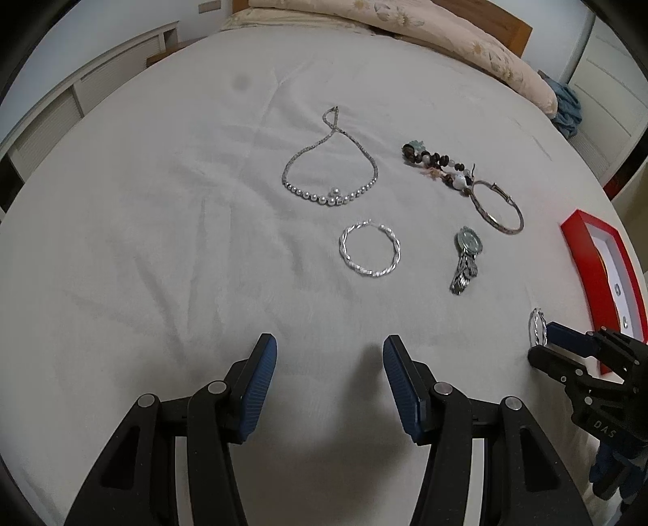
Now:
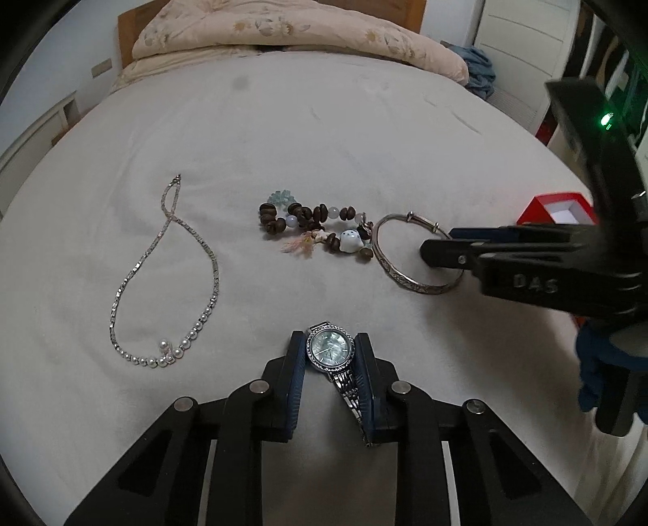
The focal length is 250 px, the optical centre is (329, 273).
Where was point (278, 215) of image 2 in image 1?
[416, 153]
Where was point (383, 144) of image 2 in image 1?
[480, 140]
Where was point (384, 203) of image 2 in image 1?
[478, 173]
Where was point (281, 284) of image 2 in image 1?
[418, 187]
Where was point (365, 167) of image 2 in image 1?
[467, 149]
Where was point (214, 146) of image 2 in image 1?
[360, 98]
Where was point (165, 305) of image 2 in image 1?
[337, 173]
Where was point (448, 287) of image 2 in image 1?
[511, 231]
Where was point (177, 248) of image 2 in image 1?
[344, 147]
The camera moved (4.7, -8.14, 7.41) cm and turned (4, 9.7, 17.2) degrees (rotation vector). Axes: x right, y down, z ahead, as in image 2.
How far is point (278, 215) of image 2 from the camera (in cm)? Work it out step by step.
Match in image 1: (416, 153)
Lens distortion: too large to triangulate
Estimated depth ≈ 16.7 cm
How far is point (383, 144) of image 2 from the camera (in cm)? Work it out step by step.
Match in image 1: (480, 140)
Lens distortion: too large to triangulate
Estimated depth ≈ 25.0 cm
